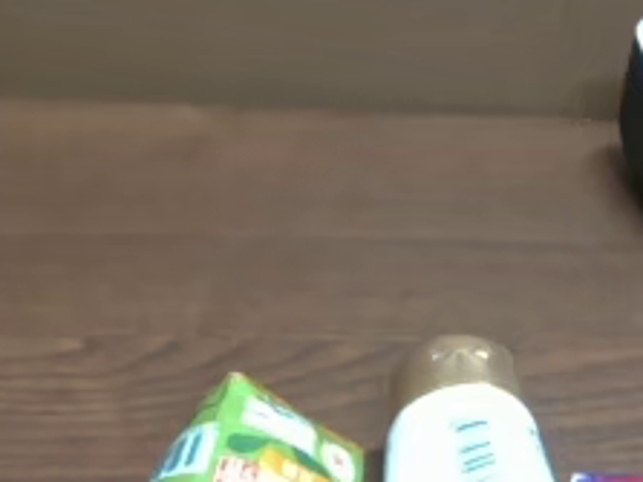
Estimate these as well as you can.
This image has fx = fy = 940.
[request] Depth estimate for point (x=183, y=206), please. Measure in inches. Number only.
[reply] 20.0
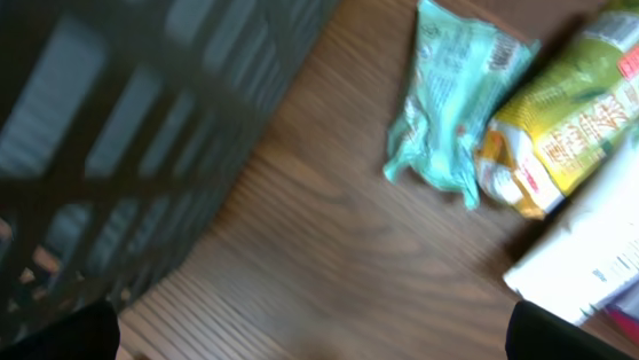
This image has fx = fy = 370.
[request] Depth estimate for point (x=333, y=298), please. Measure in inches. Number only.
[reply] 10.7
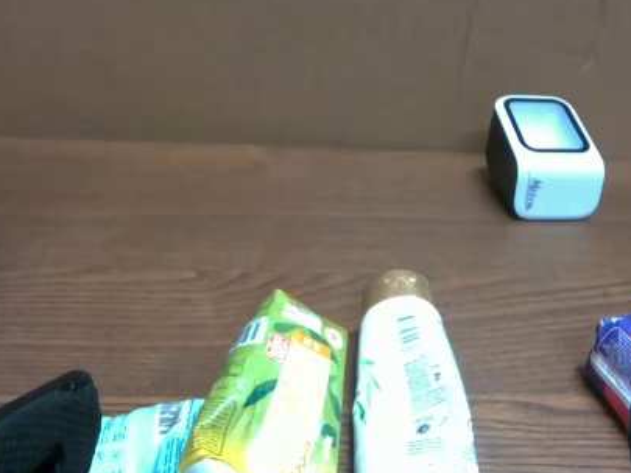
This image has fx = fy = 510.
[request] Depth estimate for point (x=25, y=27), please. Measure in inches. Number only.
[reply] 22.7
